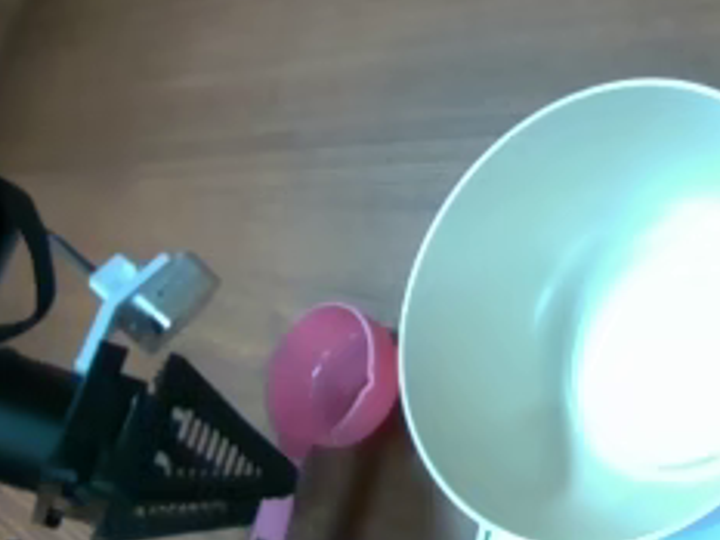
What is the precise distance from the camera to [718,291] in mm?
370

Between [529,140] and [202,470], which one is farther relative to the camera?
[202,470]

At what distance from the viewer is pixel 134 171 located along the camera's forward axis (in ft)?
2.524

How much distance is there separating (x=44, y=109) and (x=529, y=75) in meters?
0.519

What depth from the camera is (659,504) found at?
0.348 metres

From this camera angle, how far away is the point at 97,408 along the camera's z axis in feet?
1.418

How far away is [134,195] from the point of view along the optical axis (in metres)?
0.757

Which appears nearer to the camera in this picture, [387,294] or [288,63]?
[387,294]

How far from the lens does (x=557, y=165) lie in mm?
387

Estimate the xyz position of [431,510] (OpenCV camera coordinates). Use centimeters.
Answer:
(3.6, 11.4, 47.9)

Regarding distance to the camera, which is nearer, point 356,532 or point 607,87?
point 607,87

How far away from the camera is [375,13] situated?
0.642 m

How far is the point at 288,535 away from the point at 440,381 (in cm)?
18.8

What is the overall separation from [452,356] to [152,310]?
0.162 meters

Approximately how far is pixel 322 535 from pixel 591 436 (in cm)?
18.2

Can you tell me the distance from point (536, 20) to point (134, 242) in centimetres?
33.8

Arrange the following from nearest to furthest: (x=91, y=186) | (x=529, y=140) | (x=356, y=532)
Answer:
1. (x=529, y=140)
2. (x=356, y=532)
3. (x=91, y=186)

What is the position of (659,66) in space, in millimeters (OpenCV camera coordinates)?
(148, -100, 474)

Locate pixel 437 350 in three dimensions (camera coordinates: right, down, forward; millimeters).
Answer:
(32, 31, 392)

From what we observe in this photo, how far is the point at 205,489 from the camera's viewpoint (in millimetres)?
442

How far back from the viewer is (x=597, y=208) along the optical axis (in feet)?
1.308

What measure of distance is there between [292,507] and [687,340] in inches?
9.81

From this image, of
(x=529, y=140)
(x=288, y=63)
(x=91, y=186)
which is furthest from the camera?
(x=91, y=186)
